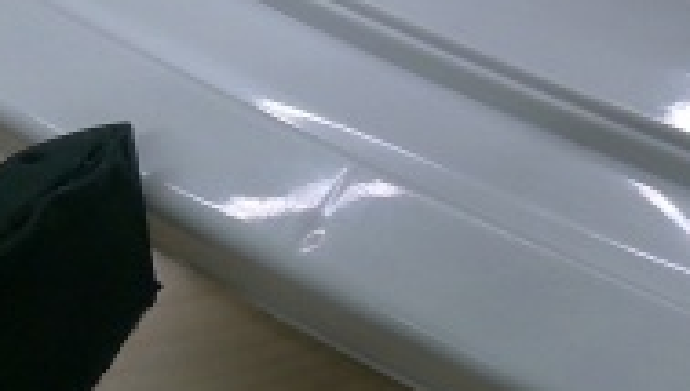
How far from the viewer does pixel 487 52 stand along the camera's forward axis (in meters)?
0.11

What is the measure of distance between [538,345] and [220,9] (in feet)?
0.24

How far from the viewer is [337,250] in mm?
92

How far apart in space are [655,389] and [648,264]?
1.8 centimetres

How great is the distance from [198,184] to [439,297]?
0.104 feet

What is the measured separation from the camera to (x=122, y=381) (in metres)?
0.23

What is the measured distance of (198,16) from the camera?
124 mm

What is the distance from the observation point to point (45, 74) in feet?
0.35

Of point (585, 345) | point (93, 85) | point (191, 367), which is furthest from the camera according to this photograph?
point (191, 367)

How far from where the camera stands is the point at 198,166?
9.9cm

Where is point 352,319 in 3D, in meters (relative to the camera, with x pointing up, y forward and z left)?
(-0.014, 0.091, -0.001)

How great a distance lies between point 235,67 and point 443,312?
0.162ft

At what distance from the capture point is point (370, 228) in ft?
0.30

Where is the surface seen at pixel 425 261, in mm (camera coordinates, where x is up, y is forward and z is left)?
(-7, 90, -9)

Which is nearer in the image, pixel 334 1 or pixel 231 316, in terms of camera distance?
pixel 334 1

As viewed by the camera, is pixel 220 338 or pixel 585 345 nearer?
pixel 585 345

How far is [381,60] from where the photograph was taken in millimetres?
117

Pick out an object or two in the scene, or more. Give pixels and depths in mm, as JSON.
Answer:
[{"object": "lid", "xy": [461, 42], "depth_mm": 113}]
